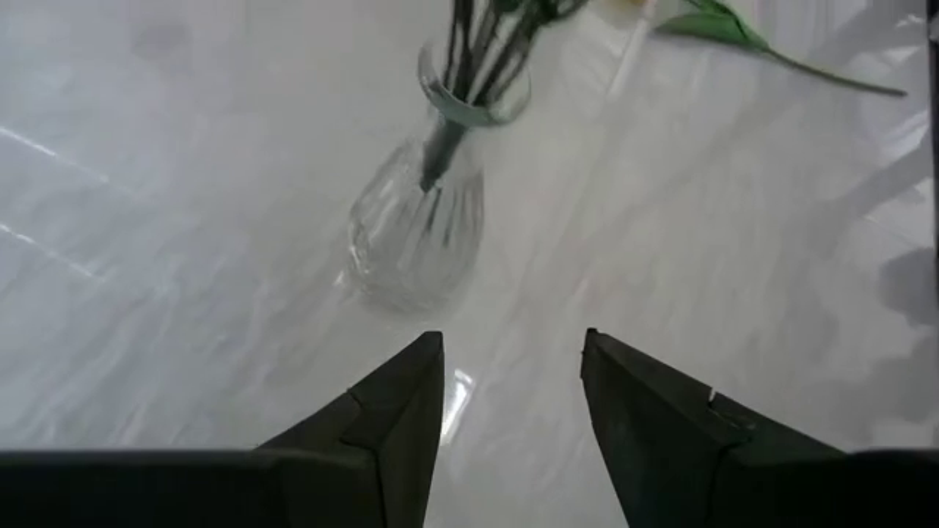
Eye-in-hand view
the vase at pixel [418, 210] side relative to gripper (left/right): left
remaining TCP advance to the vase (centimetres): 18.7
